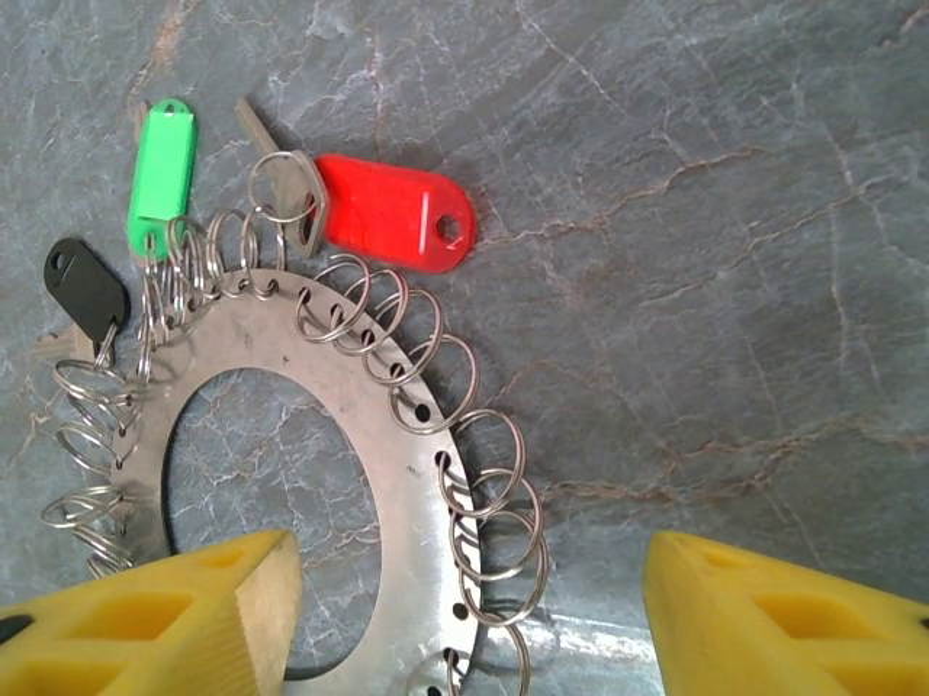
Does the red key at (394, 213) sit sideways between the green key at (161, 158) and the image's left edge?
no

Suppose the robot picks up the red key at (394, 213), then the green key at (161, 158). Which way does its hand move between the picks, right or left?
left

